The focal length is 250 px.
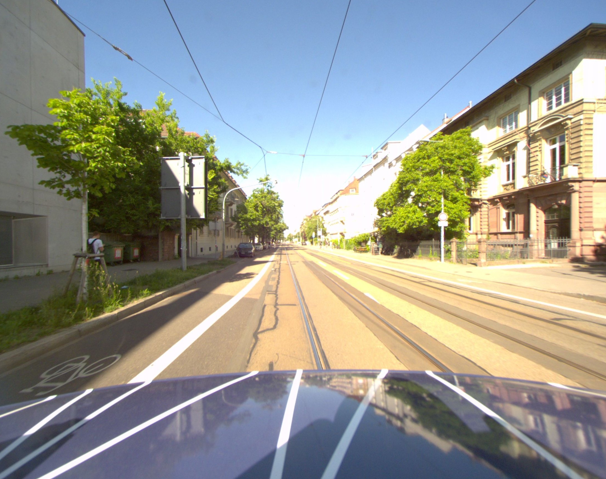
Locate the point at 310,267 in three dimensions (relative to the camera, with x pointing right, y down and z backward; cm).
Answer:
(45, 188, -1709)

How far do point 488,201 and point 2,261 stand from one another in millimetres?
29850

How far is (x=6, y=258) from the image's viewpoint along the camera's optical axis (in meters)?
9.45

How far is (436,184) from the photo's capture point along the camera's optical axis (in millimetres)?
17884

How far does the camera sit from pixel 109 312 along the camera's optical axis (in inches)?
220

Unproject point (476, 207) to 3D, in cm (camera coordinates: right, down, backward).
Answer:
(1480, -273, -2177)

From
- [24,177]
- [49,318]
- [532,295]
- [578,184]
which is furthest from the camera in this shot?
[578,184]

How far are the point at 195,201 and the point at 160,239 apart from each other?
280 inches

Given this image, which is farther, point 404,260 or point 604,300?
point 404,260

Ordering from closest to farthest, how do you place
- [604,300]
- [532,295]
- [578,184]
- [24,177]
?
[604,300]
[532,295]
[24,177]
[578,184]

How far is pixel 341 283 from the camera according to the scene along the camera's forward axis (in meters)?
10.2

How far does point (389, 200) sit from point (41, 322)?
21692 mm

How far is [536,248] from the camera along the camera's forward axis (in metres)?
17.3

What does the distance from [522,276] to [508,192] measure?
35.7ft

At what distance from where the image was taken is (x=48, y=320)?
4.80 m

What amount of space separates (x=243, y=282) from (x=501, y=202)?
841 inches

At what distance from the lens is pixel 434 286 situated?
9.87m

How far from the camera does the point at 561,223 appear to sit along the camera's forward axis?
1605 cm

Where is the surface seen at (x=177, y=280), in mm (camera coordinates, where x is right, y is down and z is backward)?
(-5129, 1662, -10156)

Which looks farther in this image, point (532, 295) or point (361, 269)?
point (361, 269)

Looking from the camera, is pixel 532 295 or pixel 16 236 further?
pixel 16 236

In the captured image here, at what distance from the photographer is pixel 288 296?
7.64m

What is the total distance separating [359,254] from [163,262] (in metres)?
24.4
